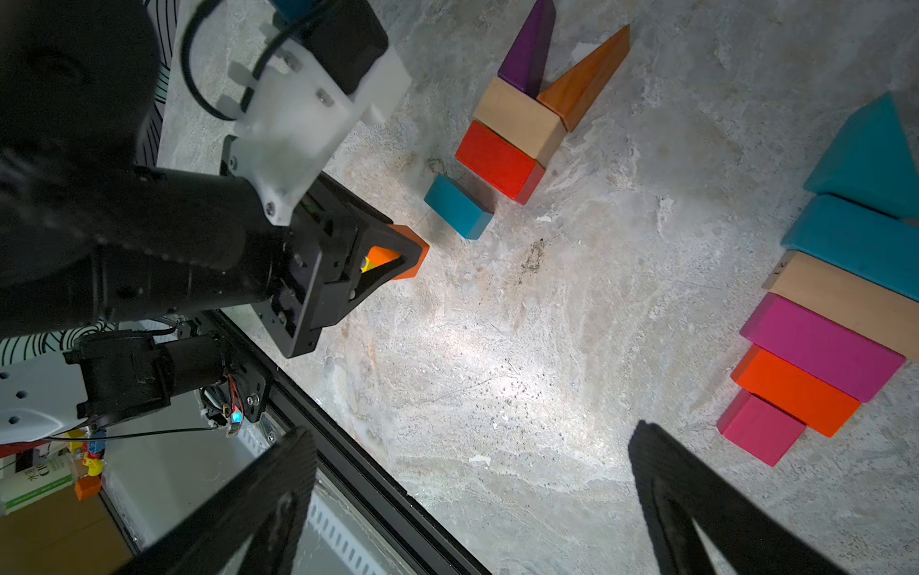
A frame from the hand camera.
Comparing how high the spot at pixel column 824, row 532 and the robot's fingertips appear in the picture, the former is lower.
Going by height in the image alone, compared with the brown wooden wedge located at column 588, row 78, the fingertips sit lower.
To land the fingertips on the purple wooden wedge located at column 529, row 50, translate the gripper 2 in right, 5 in up and 8 in forward.
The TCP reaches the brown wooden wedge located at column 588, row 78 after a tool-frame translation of 3 in right, 4 in up and 7 in forward.
